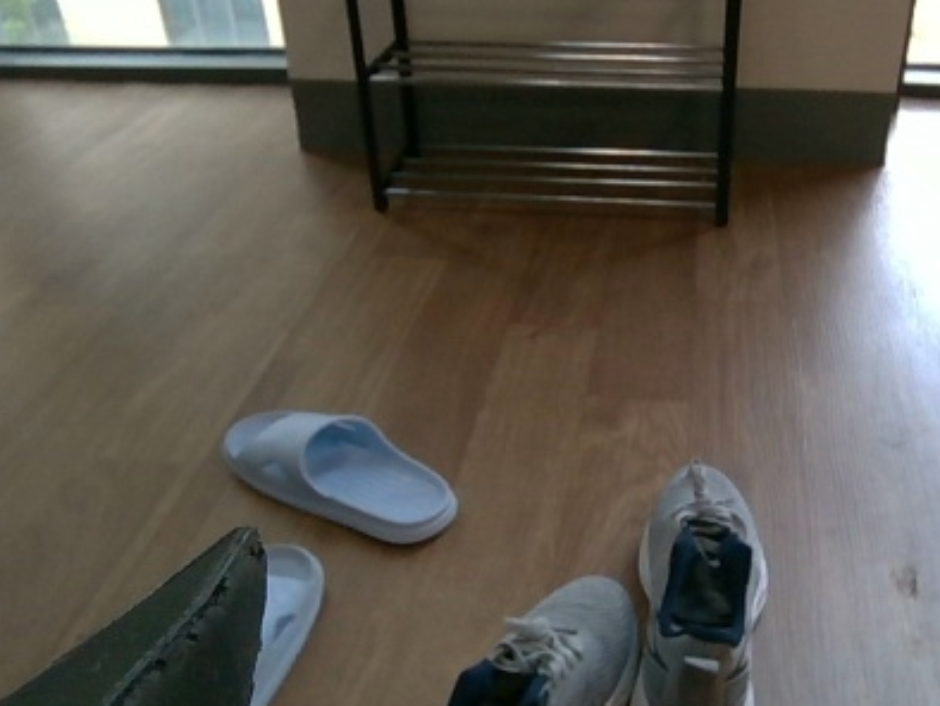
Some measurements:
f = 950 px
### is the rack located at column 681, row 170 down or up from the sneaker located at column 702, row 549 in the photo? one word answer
Up.

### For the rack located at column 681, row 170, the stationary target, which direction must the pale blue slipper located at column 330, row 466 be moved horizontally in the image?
Right.

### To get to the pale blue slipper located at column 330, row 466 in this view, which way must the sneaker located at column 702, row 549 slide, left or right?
Left.

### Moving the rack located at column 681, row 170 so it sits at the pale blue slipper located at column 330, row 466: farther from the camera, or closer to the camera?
Closer.

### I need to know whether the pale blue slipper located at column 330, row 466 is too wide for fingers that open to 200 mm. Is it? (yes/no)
No.

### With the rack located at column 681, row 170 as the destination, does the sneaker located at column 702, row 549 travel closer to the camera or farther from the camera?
Farther.

